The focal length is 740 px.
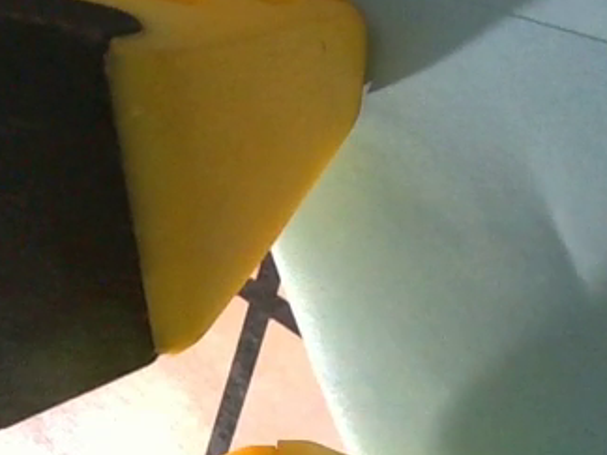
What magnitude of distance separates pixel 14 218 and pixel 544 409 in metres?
0.062

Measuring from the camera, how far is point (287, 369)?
4.21 inches

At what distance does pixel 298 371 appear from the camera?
0.346ft

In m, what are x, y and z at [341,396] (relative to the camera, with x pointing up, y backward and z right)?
(-0.023, -0.102, 0.005)

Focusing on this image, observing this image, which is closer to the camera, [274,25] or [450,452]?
[274,25]

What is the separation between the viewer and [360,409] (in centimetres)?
10.1

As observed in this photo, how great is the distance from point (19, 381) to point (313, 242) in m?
0.044

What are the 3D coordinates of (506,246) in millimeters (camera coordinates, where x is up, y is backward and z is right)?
(-2, -84, 23)

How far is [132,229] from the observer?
2.43 inches

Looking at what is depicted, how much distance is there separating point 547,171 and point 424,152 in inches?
0.56

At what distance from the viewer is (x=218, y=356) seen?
0.375 ft

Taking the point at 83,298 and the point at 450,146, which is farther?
the point at 450,146

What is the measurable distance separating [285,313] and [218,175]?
1.72 inches

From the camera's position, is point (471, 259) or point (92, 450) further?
point (92, 450)

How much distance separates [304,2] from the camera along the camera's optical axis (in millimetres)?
77

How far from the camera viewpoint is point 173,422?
0.124 metres

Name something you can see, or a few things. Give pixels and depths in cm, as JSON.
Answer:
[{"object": "square sheet", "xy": [561, 240], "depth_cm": 8.0}]

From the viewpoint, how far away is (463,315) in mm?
89
